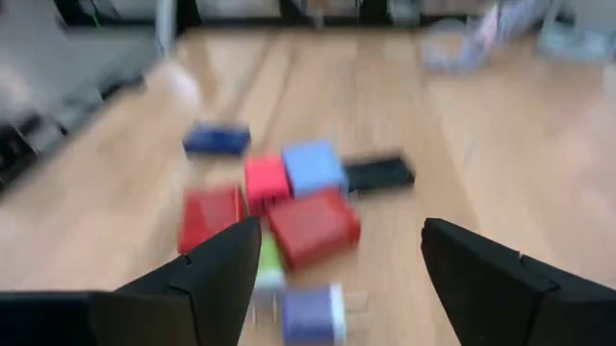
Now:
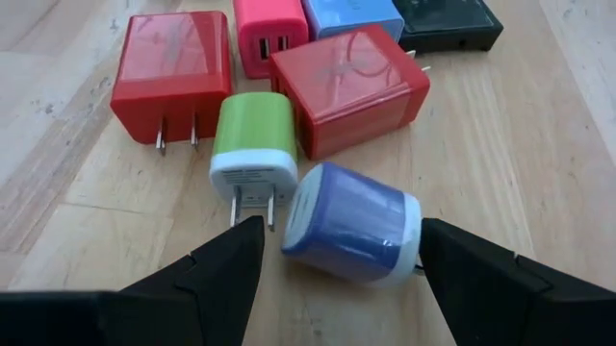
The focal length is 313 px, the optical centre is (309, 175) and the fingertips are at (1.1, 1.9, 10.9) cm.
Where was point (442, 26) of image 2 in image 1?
[374, 181]
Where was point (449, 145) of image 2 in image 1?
[382, 258]
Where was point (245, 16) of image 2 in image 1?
[252, 186]
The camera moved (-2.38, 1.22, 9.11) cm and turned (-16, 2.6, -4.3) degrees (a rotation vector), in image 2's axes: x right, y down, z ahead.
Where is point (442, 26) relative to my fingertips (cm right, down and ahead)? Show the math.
In image 1: (374, 181)
Lens distortion: small
Corrected for the turn = (374, 181) rotated by (16, -2.6, 4.3) degrees = (364, 97)
Shift in x = 364 - 442 = -78 px
Pixels from centre = 364 - 309 = 55 px
Depth = (focal length * move right - pixels from centre * move ahead) / shift = (313 * (-2.38) - 55 * 9.11) / (-78) = (-744.94 - 501.05) / (-78) = -1245.99 / (-78) = 16.0 cm
Right of the camera = (x - centre x) * depth / focal length = (442 - 309) * 16.0 / 313 = 6.8 cm
Down from the camera = (y - centre y) * depth / focal length = (26 - 175) * 16.0 / 313 = -7.6 cm
From the fingertips = (right, down, depth) - fingertips = (6.8, -7.6, 16.0) - (1.1, 1.9, 10.9) = (5.7, -9.5, 5.1) cm
If I closed now, would that point be between the fingertips? no
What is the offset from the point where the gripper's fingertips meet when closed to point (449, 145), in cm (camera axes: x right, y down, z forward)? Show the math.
In image 1: (382, 258)
Lens distortion: small
Corrected for the turn = (382, 258) rotated by (16, -2.6, 4.3) degrees = (362, 173)
Shift in x = 362 - 449 = -87 px
Pixels from centre = 362 - 309 = 53 px
Depth = (focal length * move right - pixels from centre * move ahead) / shift = (313 * (-2.38) - 53 * 9.11) / (-87) = (-744.94 - 482.83) / (-87) = -1227.77 / (-87) = 14.1 cm
Right of the camera = (x - centre x) * depth / focal length = (449 - 309) * 14.1 / 313 = 6.3 cm
Down from the camera = (y - centre y) * depth / focal length = (145 - 175) * 14.1 / 313 = -1.4 cm
From the fingertips = (right, down, depth) - fingertips = (6.3, -1.4, 14.1) - (1.1, 1.9, 10.9) = (5.2, -3.3, 3.2) cm
If I closed now, would that point be between the fingertips? no
